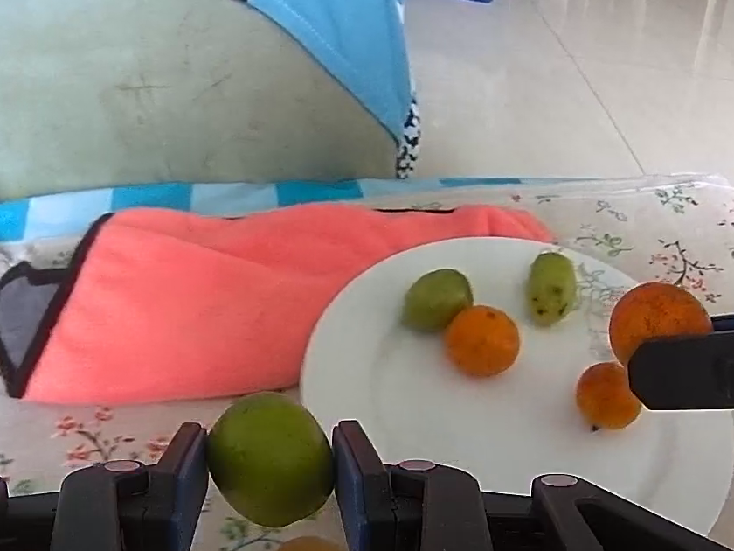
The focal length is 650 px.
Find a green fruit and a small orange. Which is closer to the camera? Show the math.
Green fruit: pixel (271, 460), depth ~ 13.9 cm
Small orange: pixel (483, 339), depth ~ 28.1 cm
Comparison: 13.9 < 28.1
Answer: green fruit
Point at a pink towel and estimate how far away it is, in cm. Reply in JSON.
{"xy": [205, 316], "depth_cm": 30.4}
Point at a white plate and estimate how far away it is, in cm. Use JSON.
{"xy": [686, 464], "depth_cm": 24.1}
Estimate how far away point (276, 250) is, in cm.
34.0
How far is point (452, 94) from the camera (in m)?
1.227
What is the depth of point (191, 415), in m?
0.291
